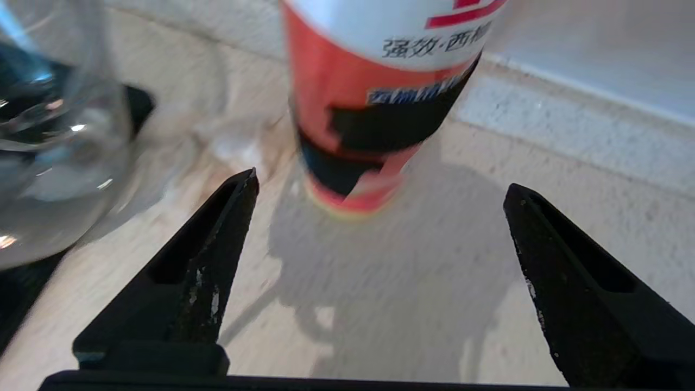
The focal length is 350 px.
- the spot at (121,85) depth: 224 mm
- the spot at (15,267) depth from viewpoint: 177 mm
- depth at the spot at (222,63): 239 mm
